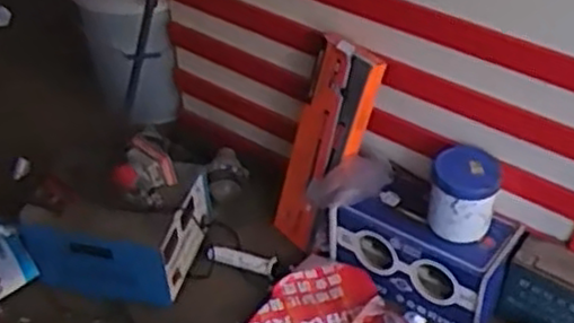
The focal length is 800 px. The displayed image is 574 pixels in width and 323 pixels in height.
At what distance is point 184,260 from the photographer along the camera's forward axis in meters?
1.571

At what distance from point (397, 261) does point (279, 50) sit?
1.657 ft

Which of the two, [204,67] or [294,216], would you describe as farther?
[204,67]

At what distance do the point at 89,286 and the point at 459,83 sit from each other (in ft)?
2.599

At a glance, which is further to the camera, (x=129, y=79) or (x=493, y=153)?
(x=129, y=79)

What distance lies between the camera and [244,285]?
5.229 feet

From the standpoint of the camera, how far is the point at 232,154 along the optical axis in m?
1.819

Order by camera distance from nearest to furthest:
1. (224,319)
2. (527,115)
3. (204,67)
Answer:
(527,115) → (224,319) → (204,67)

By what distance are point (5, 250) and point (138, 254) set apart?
24.6cm

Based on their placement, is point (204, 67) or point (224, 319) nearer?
point (224, 319)

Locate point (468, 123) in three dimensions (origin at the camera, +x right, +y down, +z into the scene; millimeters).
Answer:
(325, -68, 1430)

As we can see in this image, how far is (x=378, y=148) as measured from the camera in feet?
5.036

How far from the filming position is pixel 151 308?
1.552 meters

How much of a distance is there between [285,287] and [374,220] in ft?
0.734

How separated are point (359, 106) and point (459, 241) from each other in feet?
1.002

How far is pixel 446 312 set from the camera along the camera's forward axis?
1.478 metres

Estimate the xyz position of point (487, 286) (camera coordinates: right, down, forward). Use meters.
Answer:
(0.363, 0.226, 1.437)

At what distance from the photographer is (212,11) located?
174.7 cm

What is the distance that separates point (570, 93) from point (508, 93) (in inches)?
4.52

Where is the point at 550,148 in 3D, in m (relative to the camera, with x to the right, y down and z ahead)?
(0.445, -0.022, 1.344)

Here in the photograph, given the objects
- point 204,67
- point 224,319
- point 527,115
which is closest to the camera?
point 527,115

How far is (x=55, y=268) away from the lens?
152.6 cm

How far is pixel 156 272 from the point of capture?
1503mm
